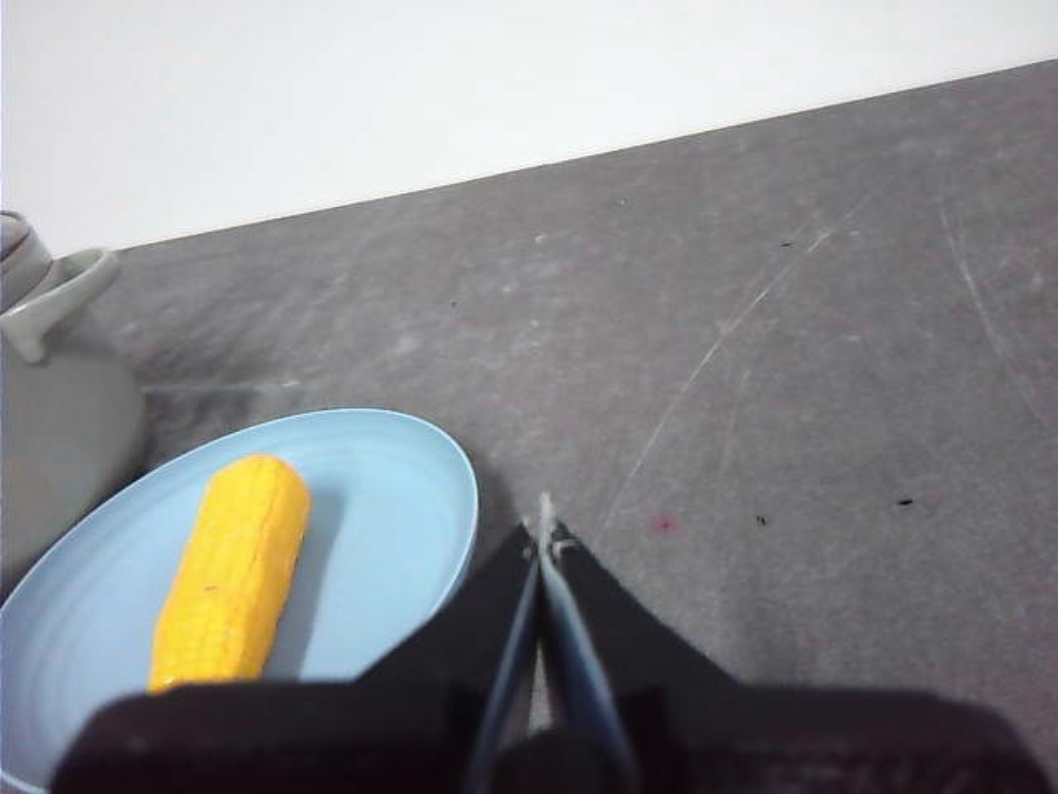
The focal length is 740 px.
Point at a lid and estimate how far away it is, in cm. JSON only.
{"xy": [23, 265], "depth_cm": 33.7}
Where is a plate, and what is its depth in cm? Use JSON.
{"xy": [387, 545], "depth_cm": 31.6}
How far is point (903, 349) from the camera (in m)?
0.356
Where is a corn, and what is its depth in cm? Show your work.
Position in the image: (215, 632)
Edges: (180, 564), (286, 596)
Size in the image = √((286 − 180)² + (596 − 564)²) = 111 px
Physical size ≈ 4.0 cm
Distance = focal length × physical size ÷ size in the image = 740 × 4.0 ÷ 111 = 26.7 cm
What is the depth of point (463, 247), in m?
0.603
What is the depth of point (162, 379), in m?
0.515
